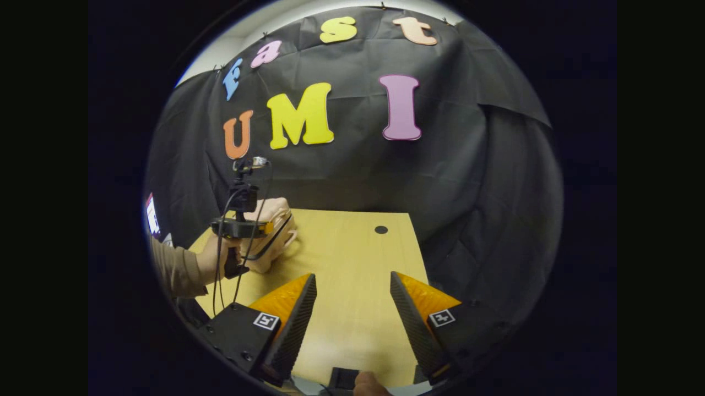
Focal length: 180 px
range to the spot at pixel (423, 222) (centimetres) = 90.3
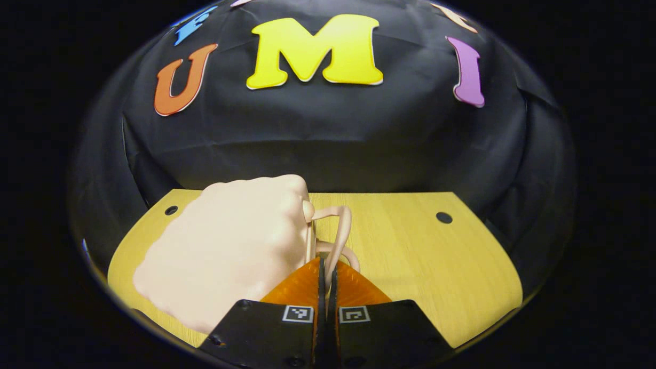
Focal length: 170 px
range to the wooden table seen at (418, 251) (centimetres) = 29.9
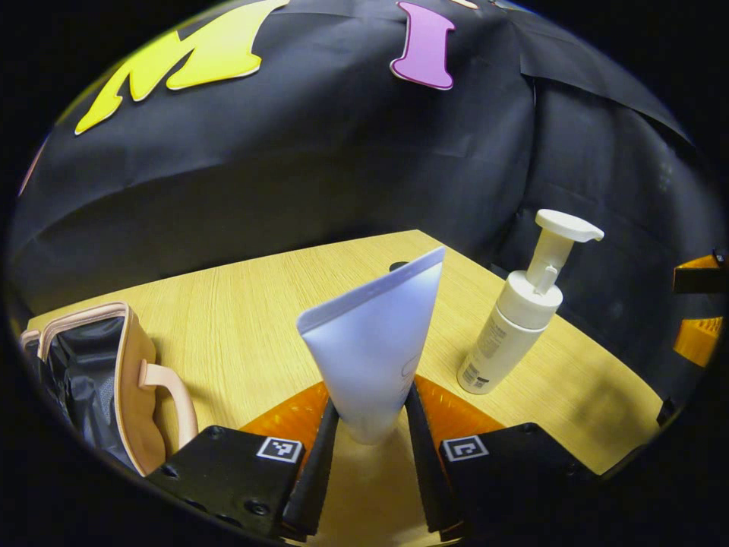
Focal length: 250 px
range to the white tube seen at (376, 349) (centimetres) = 7.4
